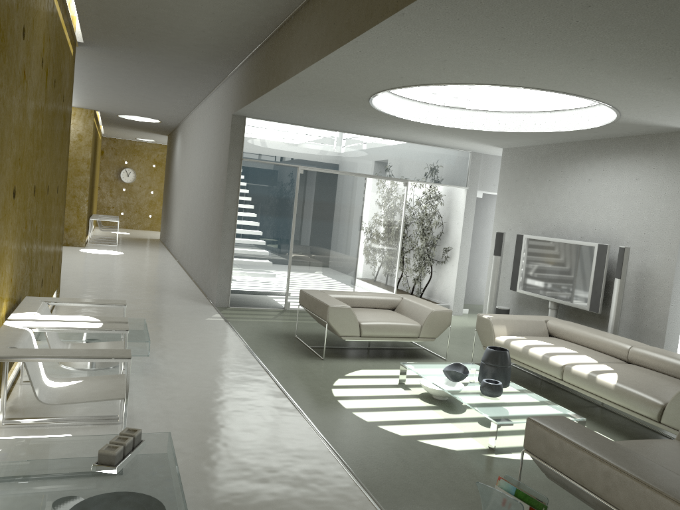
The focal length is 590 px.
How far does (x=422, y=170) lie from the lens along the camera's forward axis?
9.28 metres

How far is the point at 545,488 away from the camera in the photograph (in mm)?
3575

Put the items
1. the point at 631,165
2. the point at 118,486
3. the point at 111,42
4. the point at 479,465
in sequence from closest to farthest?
the point at 118,486 → the point at 479,465 → the point at 631,165 → the point at 111,42

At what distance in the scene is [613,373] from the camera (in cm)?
491

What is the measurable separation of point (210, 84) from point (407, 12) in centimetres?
655

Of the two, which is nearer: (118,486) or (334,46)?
(118,486)

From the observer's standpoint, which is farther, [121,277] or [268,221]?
[121,277]

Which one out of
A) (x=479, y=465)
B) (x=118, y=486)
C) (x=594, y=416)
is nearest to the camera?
(x=118, y=486)

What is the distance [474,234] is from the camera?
9965mm

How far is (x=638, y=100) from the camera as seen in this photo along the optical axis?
4.88 meters

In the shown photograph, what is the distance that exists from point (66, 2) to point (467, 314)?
288 inches

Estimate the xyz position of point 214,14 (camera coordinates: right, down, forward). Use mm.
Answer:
(-1218, -2330, 5700)

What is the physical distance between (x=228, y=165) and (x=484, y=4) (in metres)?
5.60

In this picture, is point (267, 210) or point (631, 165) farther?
point (267, 210)

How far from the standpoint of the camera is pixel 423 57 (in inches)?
167

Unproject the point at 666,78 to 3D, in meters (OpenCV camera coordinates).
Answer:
(2.29, -1.24, 4.13)

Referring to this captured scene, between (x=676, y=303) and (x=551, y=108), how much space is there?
2526mm

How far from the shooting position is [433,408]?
4860 millimetres

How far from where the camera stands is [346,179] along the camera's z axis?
8.79 meters

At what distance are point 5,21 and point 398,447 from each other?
343cm

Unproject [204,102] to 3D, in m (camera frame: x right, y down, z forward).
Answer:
(-2.50, -2.82, 10.90)

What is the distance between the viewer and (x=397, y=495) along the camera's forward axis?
329 cm

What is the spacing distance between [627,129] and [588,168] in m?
1.00
